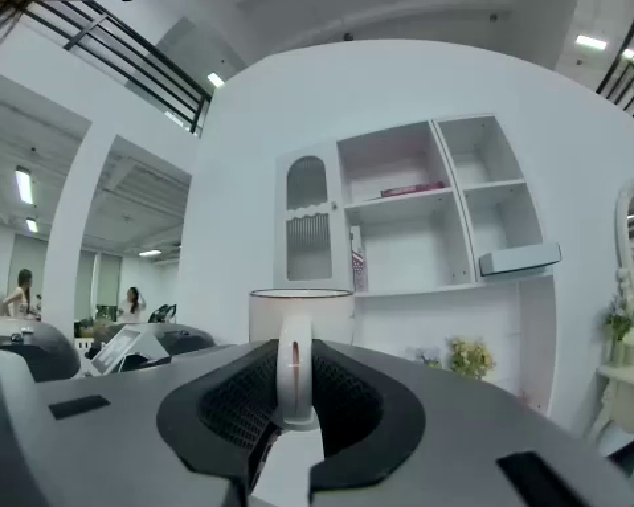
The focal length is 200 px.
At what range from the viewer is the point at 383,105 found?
974 millimetres

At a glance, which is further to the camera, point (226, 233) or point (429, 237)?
point (226, 233)

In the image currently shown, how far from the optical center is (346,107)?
1.067m

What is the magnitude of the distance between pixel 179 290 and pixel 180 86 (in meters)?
2.302

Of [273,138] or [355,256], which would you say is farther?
[273,138]

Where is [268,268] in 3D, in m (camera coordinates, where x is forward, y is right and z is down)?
(1.090, -0.272, 0.083)

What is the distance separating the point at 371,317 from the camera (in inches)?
34.08

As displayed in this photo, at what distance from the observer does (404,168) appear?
0.903m

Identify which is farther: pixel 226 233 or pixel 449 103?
pixel 226 233

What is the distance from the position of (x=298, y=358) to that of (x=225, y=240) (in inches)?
52.27

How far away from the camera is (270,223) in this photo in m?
1.133

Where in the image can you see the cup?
(302,314)

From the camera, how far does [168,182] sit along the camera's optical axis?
1.905m

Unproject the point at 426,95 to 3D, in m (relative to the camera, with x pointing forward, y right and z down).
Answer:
(0.886, 0.654, -0.894)

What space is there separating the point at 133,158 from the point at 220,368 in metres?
2.130

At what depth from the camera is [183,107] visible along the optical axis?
167.4 centimetres

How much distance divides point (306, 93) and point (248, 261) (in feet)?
4.240

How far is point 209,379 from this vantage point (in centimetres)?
6.5
